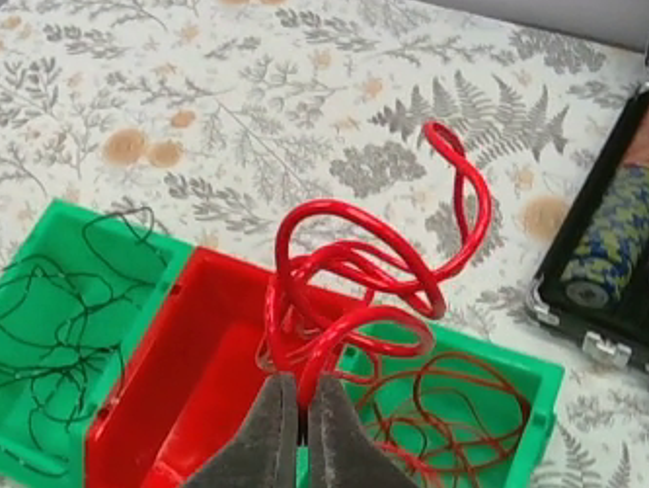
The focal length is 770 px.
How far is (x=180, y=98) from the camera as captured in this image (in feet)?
2.26

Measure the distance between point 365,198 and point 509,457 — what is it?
0.23 metres

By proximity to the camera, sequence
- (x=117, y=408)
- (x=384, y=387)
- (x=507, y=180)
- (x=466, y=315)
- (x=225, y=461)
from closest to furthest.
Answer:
(x=225, y=461) → (x=117, y=408) → (x=384, y=387) → (x=466, y=315) → (x=507, y=180)

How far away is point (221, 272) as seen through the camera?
0.49 m

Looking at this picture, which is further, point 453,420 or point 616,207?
point 616,207

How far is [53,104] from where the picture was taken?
2.333 feet

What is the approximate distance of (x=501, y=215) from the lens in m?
0.57

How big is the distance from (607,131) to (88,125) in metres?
0.44

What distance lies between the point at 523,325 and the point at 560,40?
0.881 ft

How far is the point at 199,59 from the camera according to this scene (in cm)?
71.1

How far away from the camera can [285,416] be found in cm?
11.4

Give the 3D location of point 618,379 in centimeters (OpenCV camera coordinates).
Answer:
(18.9, 8.8, 49.0)

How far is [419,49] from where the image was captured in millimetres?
674

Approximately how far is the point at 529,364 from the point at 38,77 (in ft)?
1.79

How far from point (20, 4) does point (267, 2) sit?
10.53 inches

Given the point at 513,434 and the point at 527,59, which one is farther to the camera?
the point at 527,59

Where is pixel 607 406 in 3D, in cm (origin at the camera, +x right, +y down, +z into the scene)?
(17.9, 10.4, 48.2)

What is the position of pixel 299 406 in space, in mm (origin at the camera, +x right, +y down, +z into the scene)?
(-4, 26, 122)

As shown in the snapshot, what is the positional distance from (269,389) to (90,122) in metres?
0.61

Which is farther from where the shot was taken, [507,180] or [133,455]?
[507,180]

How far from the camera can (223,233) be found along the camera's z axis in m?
0.60

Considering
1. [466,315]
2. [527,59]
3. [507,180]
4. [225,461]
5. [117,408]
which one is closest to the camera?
[225,461]

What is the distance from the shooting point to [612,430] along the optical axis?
1.554ft
